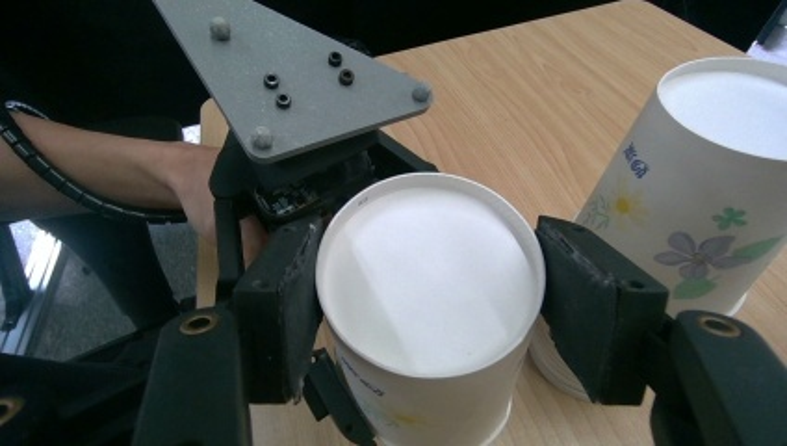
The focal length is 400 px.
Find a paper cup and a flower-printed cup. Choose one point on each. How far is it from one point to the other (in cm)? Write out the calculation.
Paper cup: pixel (429, 261), depth ~ 8.9 cm
Flower-printed cup: pixel (687, 205), depth ~ 12.4 cm
Difference in the image plane ~ 8.4 cm
Depth difference = 12.4 - 8.9 = 3.5 cm
Straight-line distance = sqrt(difference in the image plane**2 + depth difference**2) = sqrt(8.4**2 + 3.5**2) = 9.1 cm
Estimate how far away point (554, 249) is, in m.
0.087
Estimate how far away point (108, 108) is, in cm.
113.5
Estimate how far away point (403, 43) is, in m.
1.287
